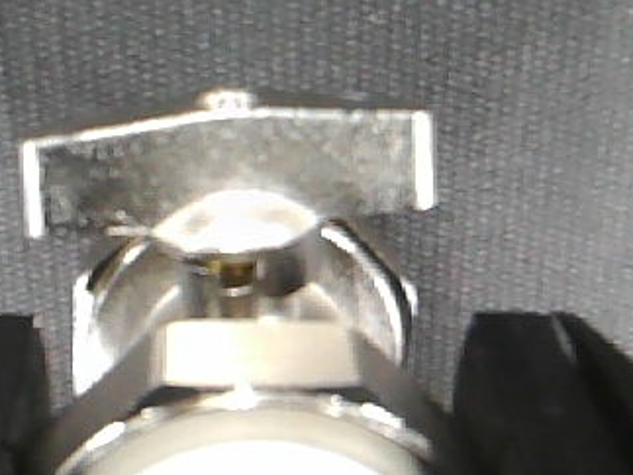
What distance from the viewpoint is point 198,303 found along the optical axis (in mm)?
118

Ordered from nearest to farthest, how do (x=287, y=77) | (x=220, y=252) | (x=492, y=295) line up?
(x=220, y=252), (x=287, y=77), (x=492, y=295)

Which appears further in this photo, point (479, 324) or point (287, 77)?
point (287, 77)

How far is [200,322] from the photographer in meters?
0.102

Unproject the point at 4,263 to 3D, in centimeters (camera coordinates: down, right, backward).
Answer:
(0.5, -5.4, -16.7)

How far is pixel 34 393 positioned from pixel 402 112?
0.053 meters

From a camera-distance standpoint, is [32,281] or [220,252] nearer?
[220,252]

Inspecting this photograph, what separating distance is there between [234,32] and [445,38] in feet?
0.115

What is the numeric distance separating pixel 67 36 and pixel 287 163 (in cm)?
5.5

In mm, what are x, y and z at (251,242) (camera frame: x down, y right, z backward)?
(1, -8, -114)

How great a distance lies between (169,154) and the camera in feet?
0.372

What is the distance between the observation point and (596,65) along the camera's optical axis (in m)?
0.165

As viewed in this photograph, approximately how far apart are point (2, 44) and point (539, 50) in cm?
8.8

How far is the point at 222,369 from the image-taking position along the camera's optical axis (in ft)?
0.318

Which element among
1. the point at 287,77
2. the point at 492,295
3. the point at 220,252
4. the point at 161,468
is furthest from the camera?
the point at 492,295

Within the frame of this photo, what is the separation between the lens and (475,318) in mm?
110

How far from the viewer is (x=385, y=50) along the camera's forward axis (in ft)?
0.522

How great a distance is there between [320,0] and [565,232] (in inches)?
2.43

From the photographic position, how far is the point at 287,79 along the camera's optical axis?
159 mm

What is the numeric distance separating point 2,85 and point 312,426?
0.088 m

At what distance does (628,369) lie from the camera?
0.099 m

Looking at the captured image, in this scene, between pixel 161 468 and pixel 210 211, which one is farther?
pixel 210 211

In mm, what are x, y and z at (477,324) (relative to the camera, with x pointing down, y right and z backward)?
(9, 17, -109)
